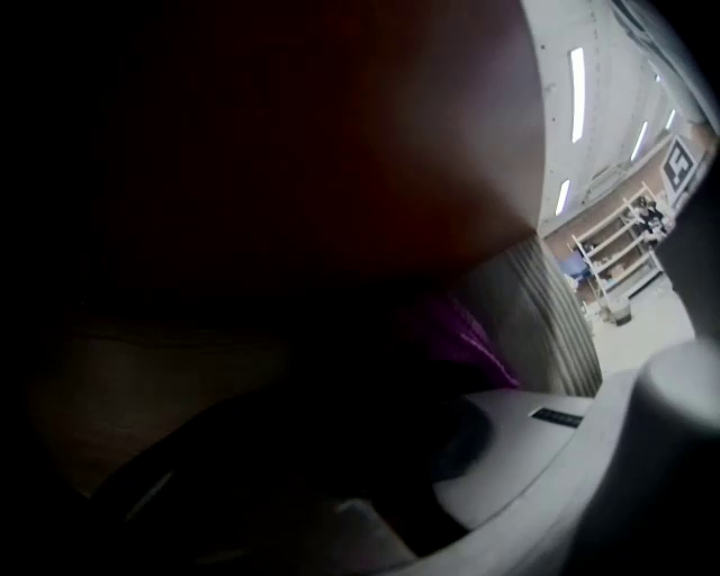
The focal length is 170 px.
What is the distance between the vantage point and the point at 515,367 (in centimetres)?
8.6

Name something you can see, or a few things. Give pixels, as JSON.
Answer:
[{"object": "grey divider", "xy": [550, 321]}]
